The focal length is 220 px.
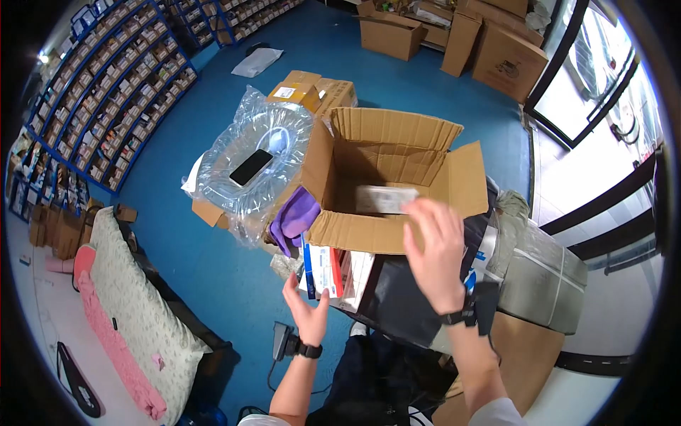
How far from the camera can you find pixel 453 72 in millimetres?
1747

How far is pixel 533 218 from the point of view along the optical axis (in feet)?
3.989

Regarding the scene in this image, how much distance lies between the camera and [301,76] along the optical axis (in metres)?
1.259

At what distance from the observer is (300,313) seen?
35.4 cm

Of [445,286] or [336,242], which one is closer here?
[445,286]

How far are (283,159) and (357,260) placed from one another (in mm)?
329

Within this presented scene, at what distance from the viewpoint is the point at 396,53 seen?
1.841 metres

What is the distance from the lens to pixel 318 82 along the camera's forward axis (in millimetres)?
1203

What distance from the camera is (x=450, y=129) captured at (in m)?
0.383

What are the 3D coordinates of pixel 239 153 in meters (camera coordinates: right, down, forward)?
(-0.330, -0.161, 0.663)

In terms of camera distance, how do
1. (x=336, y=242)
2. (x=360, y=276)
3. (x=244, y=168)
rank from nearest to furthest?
(x=336, y=242), (x=360, y=276), (x=244, y=168)

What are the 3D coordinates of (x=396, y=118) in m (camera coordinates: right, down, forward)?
(0.115, -0.164, 0.403)

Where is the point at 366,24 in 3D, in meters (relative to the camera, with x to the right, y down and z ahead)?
(0.290, -1.846, 1.702)

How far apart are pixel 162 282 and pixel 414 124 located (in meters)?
1.800

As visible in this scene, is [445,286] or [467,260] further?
[467,260]

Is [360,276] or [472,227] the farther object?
[472,227]

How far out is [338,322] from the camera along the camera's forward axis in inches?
45.64

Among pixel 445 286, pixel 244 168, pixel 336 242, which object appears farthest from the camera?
pixel 244 168

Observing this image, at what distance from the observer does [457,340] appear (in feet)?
0.759

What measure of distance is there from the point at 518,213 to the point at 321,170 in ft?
2.252

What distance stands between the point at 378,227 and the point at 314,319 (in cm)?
20.4

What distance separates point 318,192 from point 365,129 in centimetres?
16.7

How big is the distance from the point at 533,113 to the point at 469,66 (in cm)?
88.7
